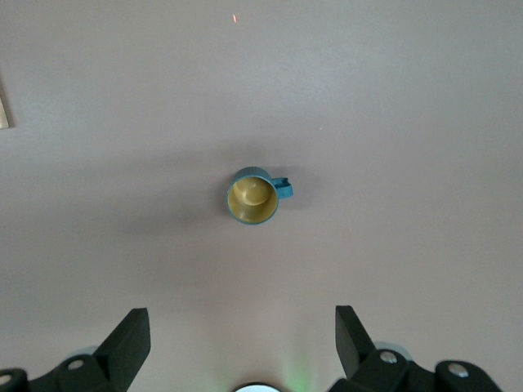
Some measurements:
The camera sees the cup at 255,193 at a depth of 564 mm.
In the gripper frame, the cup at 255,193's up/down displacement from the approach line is 19 mm up.
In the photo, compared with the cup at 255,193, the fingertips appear lower.
